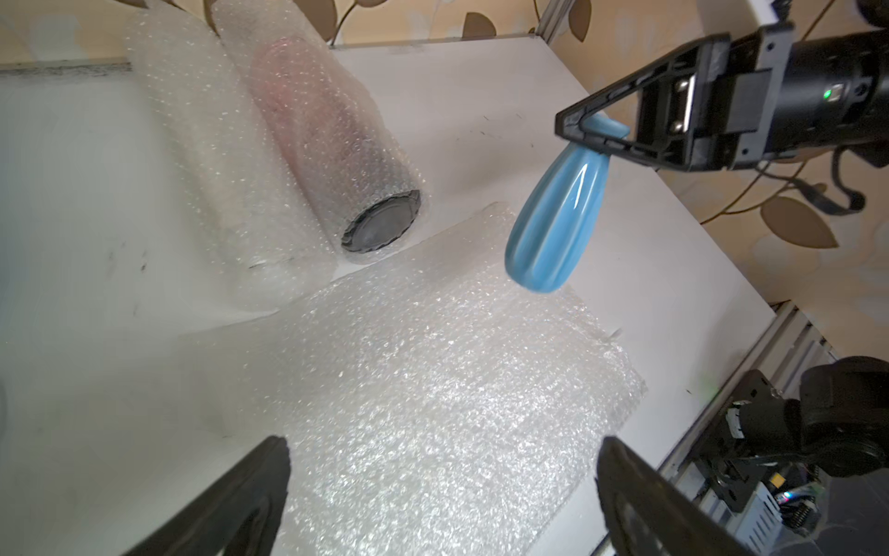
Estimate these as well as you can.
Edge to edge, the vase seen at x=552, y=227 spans 5.5cm.
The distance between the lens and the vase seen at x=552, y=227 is 23.3cm.
